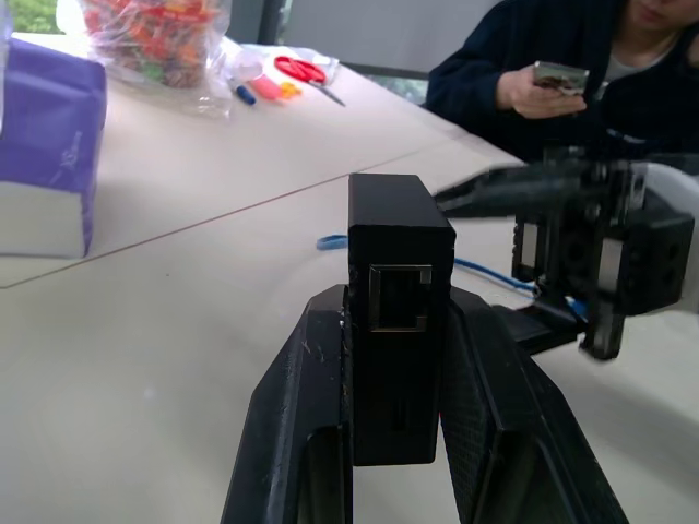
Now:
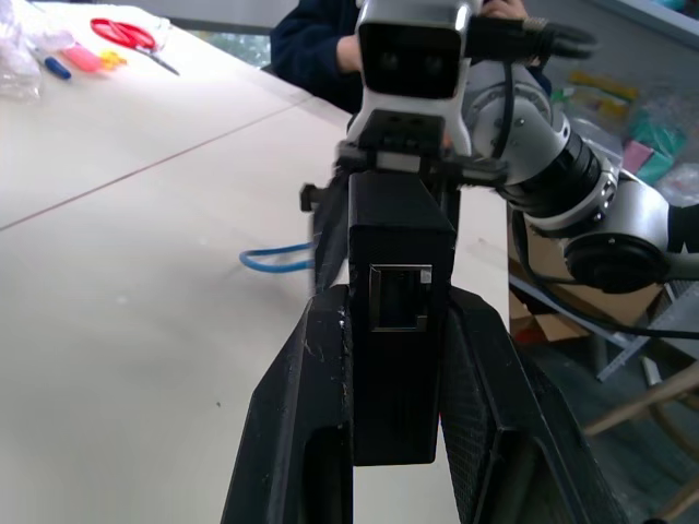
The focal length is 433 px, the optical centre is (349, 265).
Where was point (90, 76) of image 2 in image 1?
[270, 103]
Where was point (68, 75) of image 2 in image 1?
[253, 101]
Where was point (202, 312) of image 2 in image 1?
hidden
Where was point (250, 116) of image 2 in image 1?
[408, 147]
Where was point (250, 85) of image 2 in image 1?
[408, 119]
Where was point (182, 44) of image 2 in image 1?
[349, 81]
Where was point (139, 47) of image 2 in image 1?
[312, 81]
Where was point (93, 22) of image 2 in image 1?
[277, 59]
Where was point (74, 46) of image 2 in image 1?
[261, 77]
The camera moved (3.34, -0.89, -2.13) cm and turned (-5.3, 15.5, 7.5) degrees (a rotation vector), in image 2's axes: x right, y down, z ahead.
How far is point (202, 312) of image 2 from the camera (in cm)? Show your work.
In image 1: hidden, so can't triangulate
Depth ≈ 30.1 cm
